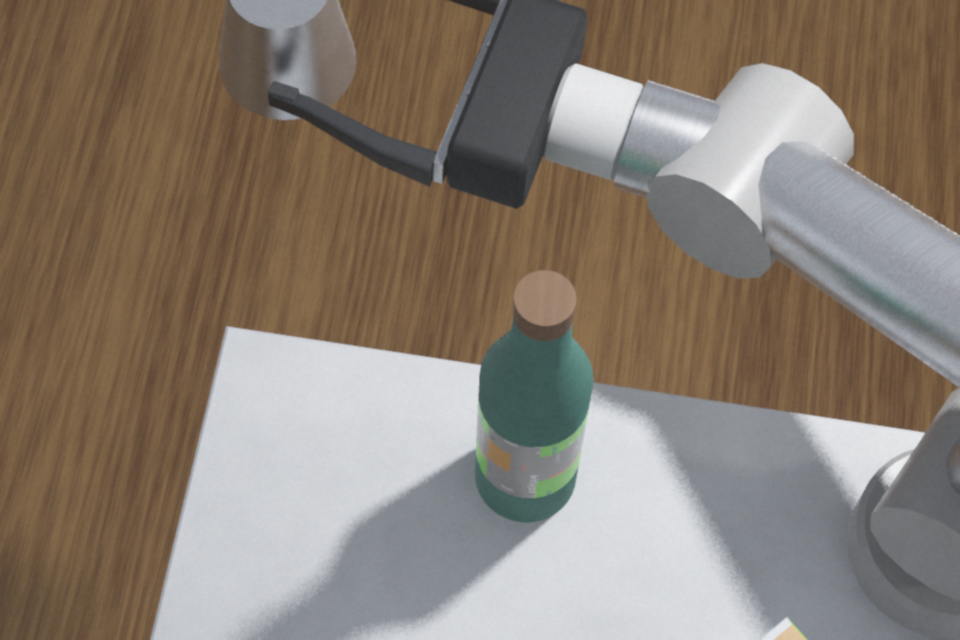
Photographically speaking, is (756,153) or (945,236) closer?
(945,236)

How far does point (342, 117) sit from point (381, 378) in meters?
0.171

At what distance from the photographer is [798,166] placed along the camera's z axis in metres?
1.017

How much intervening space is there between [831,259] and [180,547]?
40.7 centimetres

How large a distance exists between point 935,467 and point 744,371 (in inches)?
44.72

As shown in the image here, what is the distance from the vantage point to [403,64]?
230.5 centimetres

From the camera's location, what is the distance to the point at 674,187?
104.4 centimetres

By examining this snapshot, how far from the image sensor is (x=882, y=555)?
42.17 inches

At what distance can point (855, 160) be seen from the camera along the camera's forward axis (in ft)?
7.406

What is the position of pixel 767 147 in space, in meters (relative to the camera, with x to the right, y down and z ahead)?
(0.155, -0.093, 1.032)

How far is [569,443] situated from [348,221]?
3.990 ft

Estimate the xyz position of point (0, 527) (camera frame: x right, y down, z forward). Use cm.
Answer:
(-51.1, 22.1, 203.6)

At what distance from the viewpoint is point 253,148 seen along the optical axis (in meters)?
2.249

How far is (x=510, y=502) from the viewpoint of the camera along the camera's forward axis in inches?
42.84

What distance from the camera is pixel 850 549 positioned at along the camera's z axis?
109.7 centimetres

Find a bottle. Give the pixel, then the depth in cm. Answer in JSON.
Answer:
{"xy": [533, 404], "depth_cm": 97.5}

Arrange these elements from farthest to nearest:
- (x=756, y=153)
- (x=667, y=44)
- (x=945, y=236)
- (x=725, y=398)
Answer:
(x=667, y=44)
(x=725, y=398)
(x=756, y=153)
(x=945, y=236)

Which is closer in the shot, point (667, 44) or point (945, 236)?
point (945, 236)
